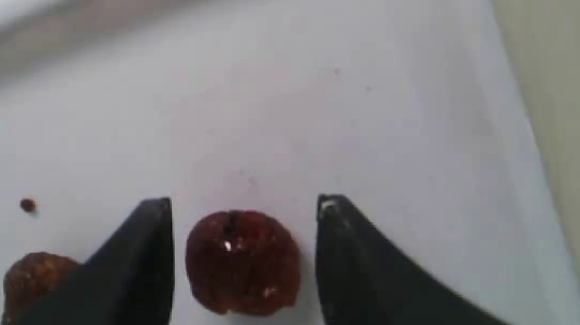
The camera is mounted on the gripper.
Prompt: Up or down in my own frame, to aim at the white tray at column 325, row 55? Use a full sentence.
Response: For the fingers to point right at the white tray at column 325, row 55, the wrist-cam view says move up.

Prompt: Give the pixel coordinates of a dark reddish-brown date.
Response: column 243, row 261

